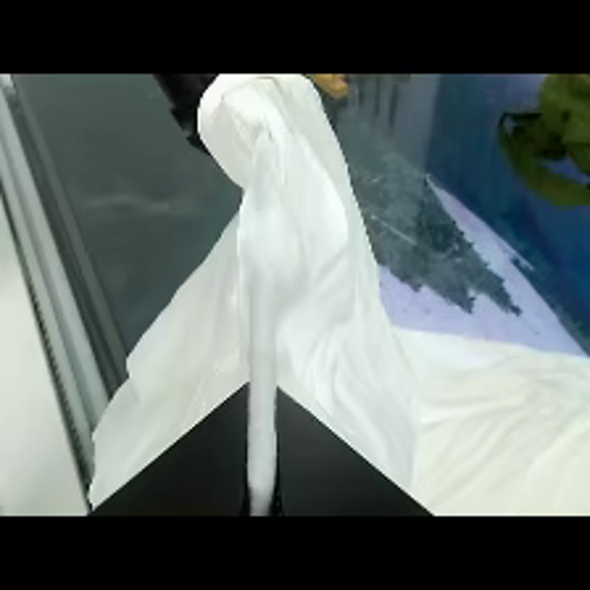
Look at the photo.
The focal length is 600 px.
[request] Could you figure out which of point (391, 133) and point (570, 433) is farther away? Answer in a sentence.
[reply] It would be point (391, 133).
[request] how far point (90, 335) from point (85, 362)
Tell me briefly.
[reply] Close to 1.2 inches.
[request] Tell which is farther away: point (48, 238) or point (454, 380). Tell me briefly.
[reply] point (48, 238)
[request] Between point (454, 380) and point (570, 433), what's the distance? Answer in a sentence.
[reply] The distance is about 3.6 inches.
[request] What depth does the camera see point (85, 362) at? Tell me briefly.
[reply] Maybe 22.3 inches.
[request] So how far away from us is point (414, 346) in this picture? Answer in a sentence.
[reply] I'd say 20.6 inches.
